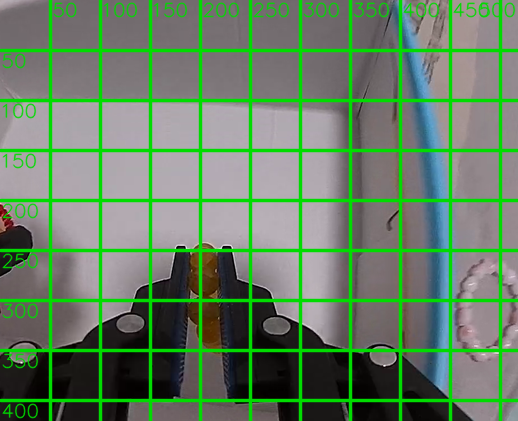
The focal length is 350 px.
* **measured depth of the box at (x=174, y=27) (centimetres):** 19.4
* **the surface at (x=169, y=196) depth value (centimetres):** 24.3
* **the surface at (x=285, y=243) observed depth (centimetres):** 23.0
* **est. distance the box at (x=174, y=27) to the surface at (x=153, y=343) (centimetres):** 19.4
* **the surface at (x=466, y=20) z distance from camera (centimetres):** 31.3
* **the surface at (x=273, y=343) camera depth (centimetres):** 7.4
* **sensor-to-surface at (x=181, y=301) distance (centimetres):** 8.8
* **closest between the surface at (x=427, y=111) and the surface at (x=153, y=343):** surface at (x=153, y=343)
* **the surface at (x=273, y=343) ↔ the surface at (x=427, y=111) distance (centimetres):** 11.3
